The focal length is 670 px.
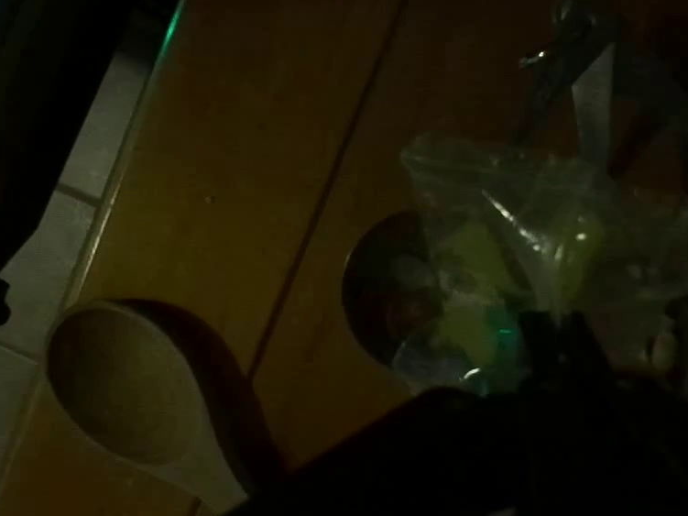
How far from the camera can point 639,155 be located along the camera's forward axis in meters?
0.249

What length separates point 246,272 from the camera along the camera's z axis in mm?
285

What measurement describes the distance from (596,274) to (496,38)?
12.7cm

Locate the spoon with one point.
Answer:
(123, 384)

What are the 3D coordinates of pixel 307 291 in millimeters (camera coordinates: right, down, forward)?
(-14, 14, 280)

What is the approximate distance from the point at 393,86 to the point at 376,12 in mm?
29

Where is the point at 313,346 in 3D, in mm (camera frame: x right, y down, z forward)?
(-12, 37, 281)

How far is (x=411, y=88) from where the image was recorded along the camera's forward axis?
0.266 metres

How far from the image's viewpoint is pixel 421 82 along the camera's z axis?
10.44 inches

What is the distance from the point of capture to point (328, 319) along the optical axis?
279 millimetres

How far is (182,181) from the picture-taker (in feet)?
0.946

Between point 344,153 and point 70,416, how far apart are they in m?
0.154

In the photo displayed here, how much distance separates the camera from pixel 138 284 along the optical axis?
0.295 meters

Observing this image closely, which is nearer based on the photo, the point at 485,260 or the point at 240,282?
the point at 485,260

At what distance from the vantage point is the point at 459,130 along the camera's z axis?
0.263 metres

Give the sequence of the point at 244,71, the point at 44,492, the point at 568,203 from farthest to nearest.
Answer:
the point at 44,492 → the point at 244,71 → the point at 568,203

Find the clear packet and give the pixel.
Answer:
[545,224]

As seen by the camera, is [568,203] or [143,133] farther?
[143,133]

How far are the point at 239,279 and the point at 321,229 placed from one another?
0.132 feet

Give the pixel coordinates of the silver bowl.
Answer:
[363,283]
